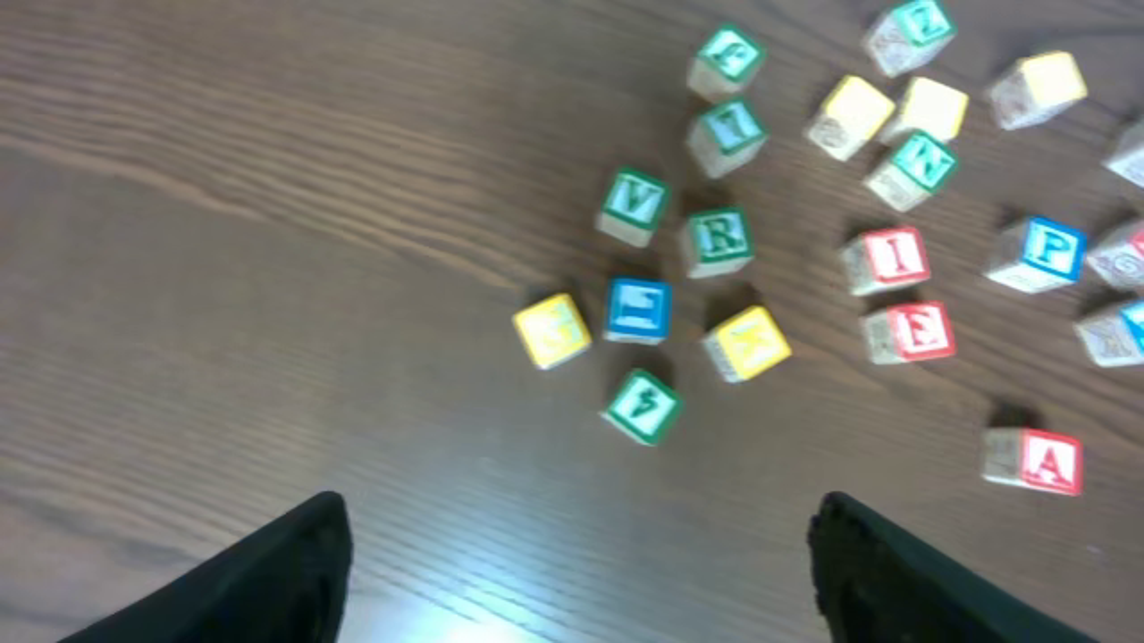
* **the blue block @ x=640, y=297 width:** 1.3in
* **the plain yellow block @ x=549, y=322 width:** 1.3in
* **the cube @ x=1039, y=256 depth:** 12.5in
